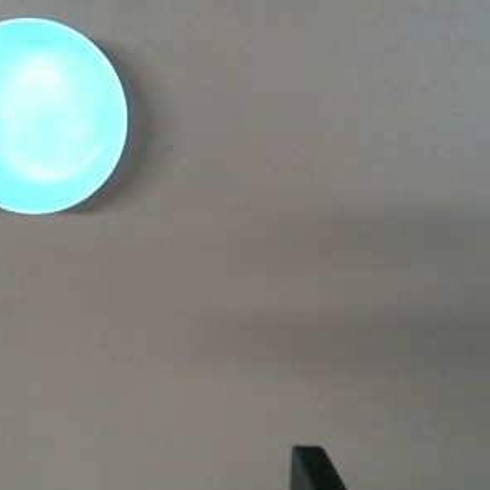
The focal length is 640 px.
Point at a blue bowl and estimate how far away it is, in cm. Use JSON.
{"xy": [32, 113], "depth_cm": 43.2}
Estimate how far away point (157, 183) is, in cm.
44.2
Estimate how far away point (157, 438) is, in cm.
47.6
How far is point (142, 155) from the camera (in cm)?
43.9
